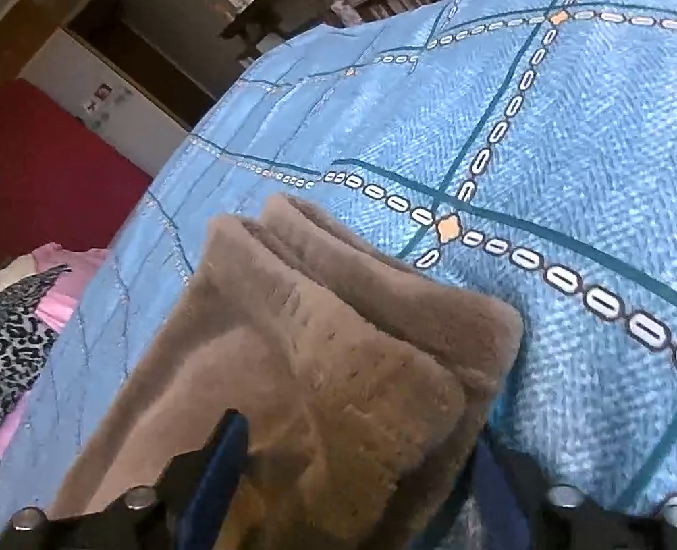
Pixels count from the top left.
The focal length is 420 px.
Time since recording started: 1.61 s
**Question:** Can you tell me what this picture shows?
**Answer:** A folded, fuzzy brown cloth lies on a blue patterned bedspread, with gripper fingers at the bottom edge and pink and leopard-print fabric off to the left.

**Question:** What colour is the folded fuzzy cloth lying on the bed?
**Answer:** The folded fuzzy cloth is brown.

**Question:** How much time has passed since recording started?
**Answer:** 1.61 seconds

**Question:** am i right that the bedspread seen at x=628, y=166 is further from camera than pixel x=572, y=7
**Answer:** no

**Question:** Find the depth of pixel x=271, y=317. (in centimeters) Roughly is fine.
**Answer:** 14cm from the camera.

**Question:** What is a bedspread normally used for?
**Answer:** It is used to cover a bed, keeping it tidy and adding some warmth.

